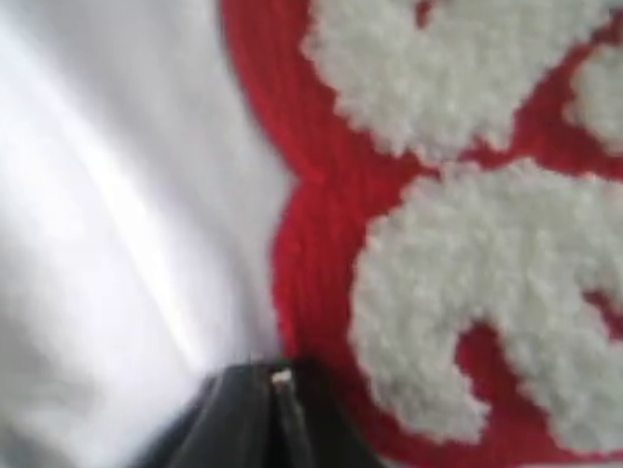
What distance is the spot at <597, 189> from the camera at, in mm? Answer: About 106 millimetres from the camera.
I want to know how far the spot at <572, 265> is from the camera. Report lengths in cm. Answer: Looks like 10.7 centimetres.
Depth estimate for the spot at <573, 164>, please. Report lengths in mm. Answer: I'd say 106 millimetres.
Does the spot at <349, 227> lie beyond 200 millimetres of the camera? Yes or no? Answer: no
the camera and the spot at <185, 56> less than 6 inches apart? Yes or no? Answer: yes
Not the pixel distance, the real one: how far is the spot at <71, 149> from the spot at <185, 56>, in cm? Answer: About 1.8 centimetres apart.
